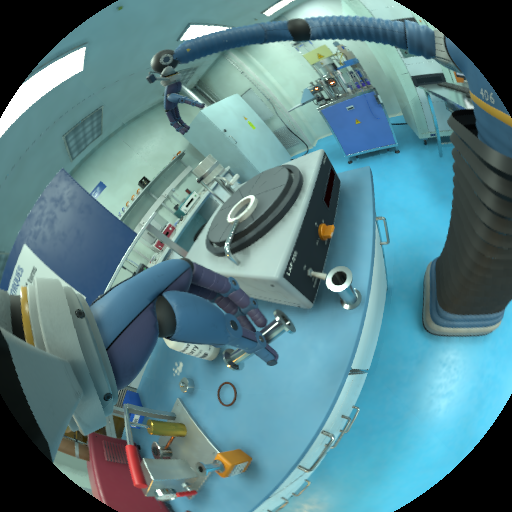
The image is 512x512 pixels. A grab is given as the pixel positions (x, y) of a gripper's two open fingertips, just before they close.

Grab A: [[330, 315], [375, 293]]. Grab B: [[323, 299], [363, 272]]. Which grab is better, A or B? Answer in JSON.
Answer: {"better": "B", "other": "slips"}

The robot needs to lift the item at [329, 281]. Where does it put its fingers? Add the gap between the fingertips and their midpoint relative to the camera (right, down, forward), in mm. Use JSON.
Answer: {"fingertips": [[328, 297], [360, 276]], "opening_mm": 60, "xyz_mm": [135, 48, 241]}

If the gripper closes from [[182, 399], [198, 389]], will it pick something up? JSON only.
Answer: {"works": false, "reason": "slips"}

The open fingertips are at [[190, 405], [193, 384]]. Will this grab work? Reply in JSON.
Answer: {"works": false, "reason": "slips"}

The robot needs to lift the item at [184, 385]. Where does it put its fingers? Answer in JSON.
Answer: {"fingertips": [[187, 396], [189, 375]]}

